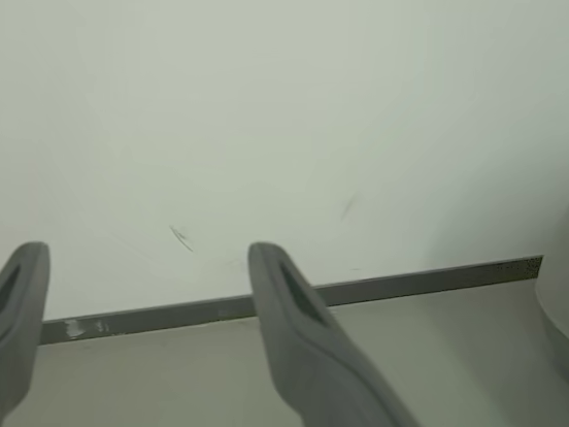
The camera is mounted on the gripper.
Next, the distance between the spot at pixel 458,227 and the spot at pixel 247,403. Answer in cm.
Close to 47.9 cm.
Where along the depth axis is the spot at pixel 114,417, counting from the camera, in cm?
The depth is 72.9 cm.
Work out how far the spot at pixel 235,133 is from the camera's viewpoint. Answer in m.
That's 0.772 m.
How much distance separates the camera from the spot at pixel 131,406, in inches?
I'd estimate 29.4 in.
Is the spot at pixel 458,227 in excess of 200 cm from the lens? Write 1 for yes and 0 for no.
0
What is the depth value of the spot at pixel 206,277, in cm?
Around 88.5 cm.
